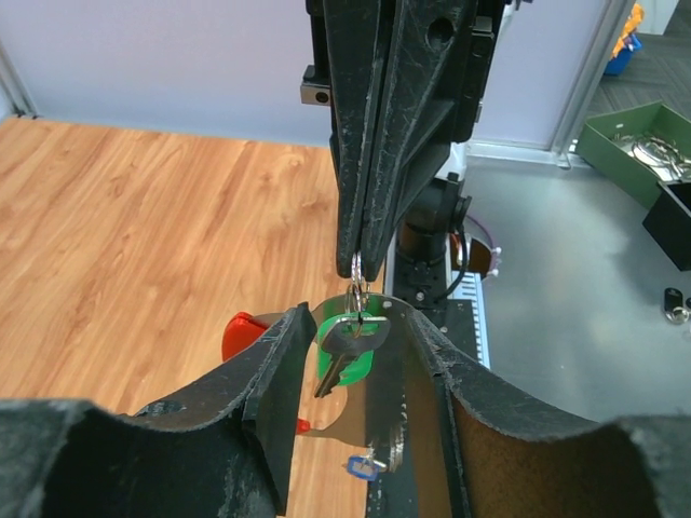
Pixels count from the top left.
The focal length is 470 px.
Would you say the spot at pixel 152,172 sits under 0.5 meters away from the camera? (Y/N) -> N
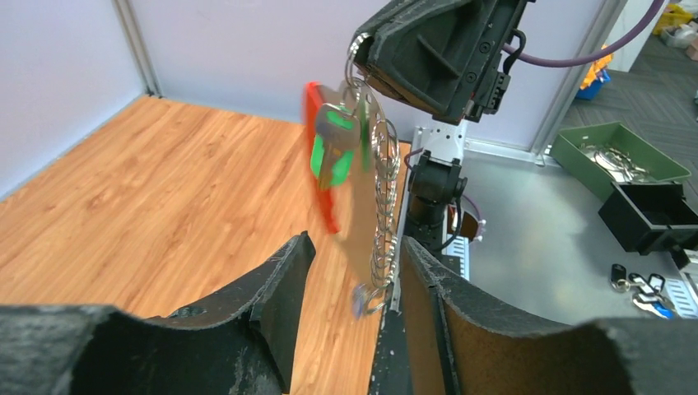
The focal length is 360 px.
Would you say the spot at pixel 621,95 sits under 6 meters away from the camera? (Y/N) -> Y
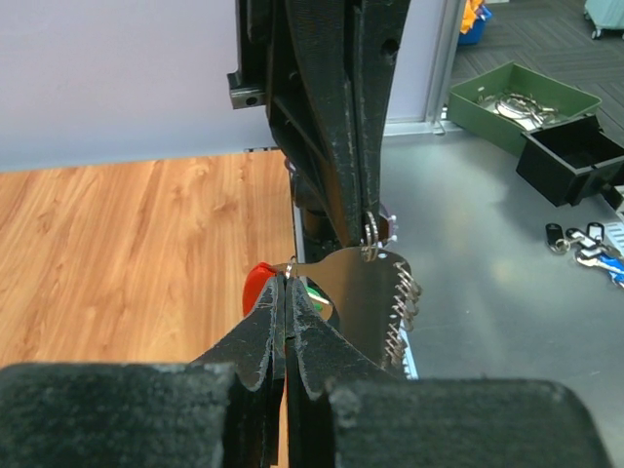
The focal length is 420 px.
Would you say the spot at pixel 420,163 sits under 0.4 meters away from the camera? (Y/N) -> N
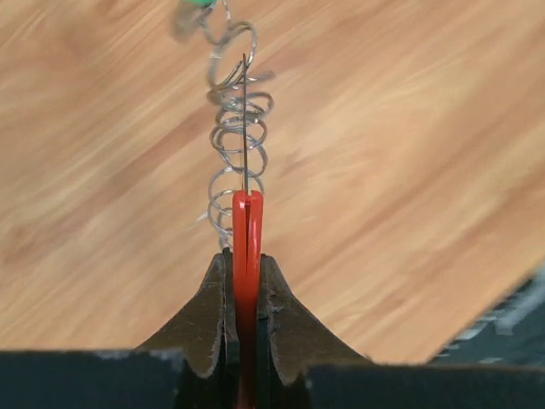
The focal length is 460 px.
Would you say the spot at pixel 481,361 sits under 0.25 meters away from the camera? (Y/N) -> N
